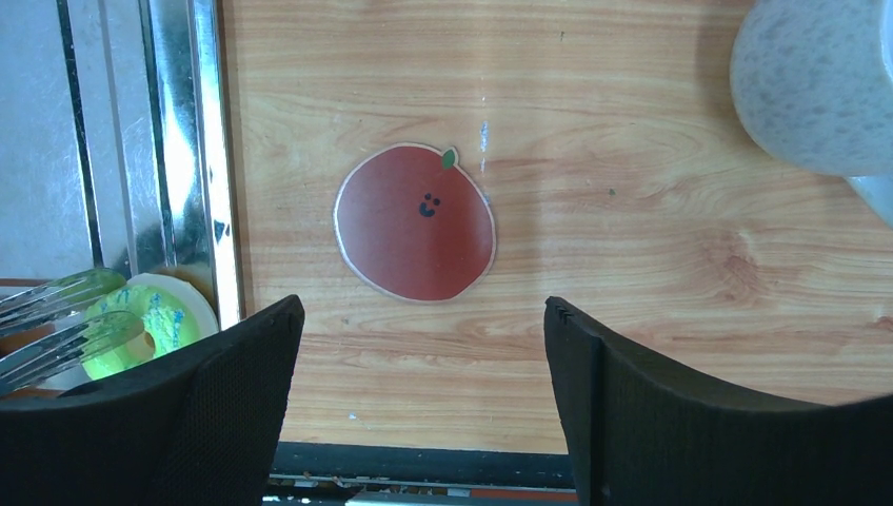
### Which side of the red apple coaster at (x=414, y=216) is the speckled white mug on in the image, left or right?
right

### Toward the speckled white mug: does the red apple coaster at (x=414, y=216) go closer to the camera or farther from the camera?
closer

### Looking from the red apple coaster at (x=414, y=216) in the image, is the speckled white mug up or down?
up

